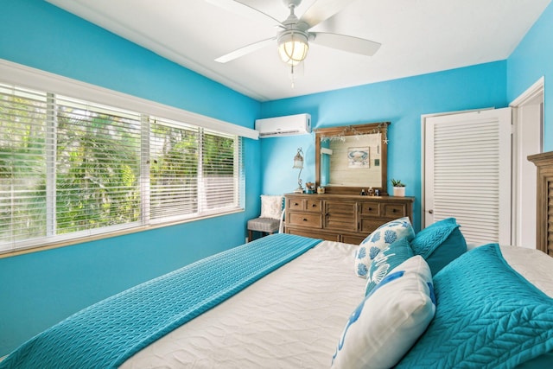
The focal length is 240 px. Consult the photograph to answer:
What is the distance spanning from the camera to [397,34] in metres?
2.25

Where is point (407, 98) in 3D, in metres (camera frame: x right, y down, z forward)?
(1.70, -1.12, 3.18)

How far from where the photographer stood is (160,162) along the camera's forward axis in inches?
107

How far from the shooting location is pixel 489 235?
269 cm

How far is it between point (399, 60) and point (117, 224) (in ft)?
11.2

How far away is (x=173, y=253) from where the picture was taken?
2.81 meters

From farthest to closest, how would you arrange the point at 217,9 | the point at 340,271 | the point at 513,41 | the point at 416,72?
1. the point at 416,72
2. the point at 513,41
3. the point at 217,9
4. the point at 340,271

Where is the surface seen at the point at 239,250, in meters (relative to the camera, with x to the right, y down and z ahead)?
(-0.29, 0.53, 1.96)

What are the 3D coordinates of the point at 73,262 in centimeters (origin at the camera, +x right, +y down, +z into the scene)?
(-166, 64, 201)

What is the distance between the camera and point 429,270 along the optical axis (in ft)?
2.90

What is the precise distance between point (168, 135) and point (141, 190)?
704mm

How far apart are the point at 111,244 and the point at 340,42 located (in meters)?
2.58

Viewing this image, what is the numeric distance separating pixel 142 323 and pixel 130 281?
1699mm

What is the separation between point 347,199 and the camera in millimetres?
3092

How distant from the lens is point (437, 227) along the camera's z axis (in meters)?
1.39

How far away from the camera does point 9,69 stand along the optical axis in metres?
1.64

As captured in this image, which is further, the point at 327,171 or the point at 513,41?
the point at 327,171

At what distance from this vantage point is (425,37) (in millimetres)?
2289

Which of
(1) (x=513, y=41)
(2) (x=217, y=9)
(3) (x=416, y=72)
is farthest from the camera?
(3) (x=416, y=72)

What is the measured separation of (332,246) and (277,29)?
67.3 inches

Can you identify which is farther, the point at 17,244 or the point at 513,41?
the point at 513,41

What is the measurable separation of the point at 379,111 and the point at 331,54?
117 centimetres
